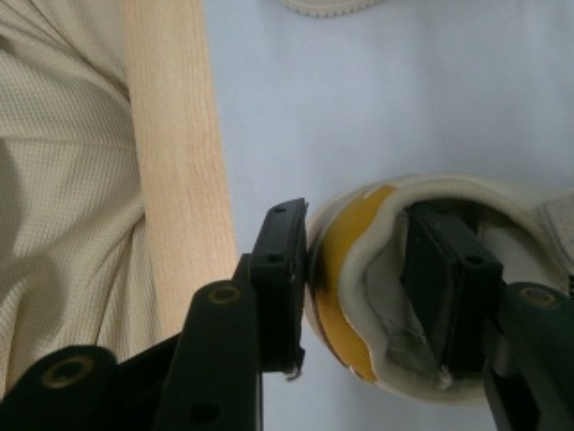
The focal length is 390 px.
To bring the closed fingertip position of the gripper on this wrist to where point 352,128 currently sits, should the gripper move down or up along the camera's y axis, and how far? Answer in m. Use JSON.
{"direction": "up", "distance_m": 0.040}

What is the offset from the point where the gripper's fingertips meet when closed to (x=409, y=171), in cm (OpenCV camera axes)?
(2.9, -2.3, 3.6)

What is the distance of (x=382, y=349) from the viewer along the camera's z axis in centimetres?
9.0

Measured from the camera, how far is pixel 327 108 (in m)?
0.15

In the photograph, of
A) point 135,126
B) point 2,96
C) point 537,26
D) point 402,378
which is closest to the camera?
point 402,378

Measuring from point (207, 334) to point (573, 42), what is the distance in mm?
168

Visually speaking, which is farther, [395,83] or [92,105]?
[92,105]

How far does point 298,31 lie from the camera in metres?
0.15

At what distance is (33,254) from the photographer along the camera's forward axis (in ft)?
0.75

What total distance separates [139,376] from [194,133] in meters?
0.13

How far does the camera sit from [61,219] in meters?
0.23

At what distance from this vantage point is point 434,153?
0.479 feet

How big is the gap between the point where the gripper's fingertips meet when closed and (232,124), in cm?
7.2

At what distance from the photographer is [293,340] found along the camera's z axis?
3.11 inches

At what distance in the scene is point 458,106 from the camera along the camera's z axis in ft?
0.47

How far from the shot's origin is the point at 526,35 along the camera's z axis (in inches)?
5.59

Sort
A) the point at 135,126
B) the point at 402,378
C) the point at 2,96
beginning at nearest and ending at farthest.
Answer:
the point at 402,378 < the point at 135,126 < the point at 2,96

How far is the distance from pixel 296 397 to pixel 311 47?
0.14 meters

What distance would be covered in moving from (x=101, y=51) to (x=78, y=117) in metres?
0.05

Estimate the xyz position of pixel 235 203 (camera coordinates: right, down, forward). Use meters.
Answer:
(-0.019, -0.005, 0.155)

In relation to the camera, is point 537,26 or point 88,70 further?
point 88,70

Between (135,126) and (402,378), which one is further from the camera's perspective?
(135,126)

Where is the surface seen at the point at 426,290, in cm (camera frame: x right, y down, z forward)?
(3.2, 1.7, 8.6)

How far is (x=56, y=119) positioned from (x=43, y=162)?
0.03 meters

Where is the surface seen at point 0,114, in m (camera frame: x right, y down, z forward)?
(-0.148, -0.053, 0.215)

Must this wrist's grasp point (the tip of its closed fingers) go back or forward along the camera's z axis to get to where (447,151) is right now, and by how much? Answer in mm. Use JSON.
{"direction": "forward", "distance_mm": 34}

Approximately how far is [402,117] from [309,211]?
51mm
